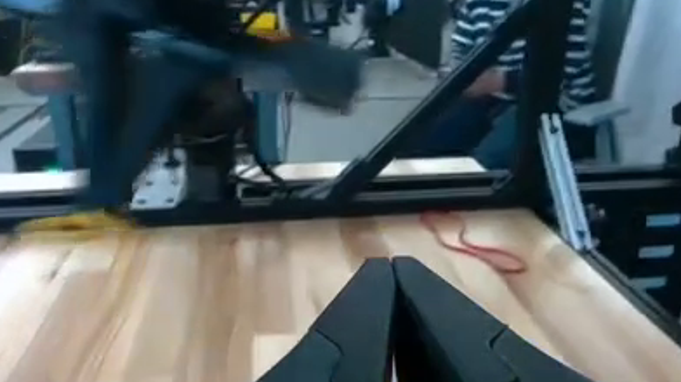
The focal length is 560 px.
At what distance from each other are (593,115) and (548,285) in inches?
62.40

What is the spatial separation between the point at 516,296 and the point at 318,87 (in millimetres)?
340

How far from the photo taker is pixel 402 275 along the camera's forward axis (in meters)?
0.096

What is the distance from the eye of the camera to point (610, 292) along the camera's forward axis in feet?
1.593

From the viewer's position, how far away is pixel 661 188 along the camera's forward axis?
2.159ft

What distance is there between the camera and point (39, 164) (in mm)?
1991

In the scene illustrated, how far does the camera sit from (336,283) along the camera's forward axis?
49.8cm

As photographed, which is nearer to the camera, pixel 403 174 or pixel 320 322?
pixel 320 322

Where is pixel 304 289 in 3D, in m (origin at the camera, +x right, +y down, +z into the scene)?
(-0.031, 0.085, 0.489)

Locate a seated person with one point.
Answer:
(475, 18)

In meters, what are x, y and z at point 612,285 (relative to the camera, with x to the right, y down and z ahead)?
(0.243, 0.084, 0.498)

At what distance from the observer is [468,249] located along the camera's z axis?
559mm

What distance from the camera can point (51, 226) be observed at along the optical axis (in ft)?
1.930

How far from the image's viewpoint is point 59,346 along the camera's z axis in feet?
1.352

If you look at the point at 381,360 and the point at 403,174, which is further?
the point at 403,174

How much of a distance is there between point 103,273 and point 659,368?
1.504 ft
